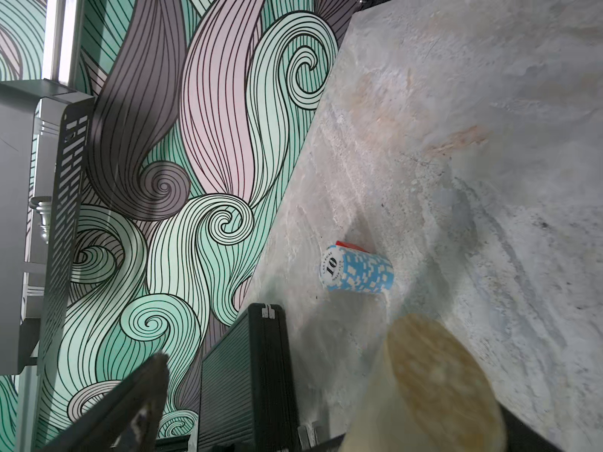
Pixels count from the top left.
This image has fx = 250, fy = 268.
Taking depth into account, the point at (172, 185) and the point at (23, 397) are 0.575 m apart.
The distance from the camera to the point at (505, 381) exceeds that to the point at (152, 404) by 0.099 m.
Between the point at (172, 185) and the point at (553, 356), the one that comes first in depth is the point at (553, 356).
In this photo, of the point at (23, 397) and the point at (182, 49), the one closer to the camera is the point at (182, 49).
From where the picture was taken, the point at (258, 381) is about 0.359 m away.
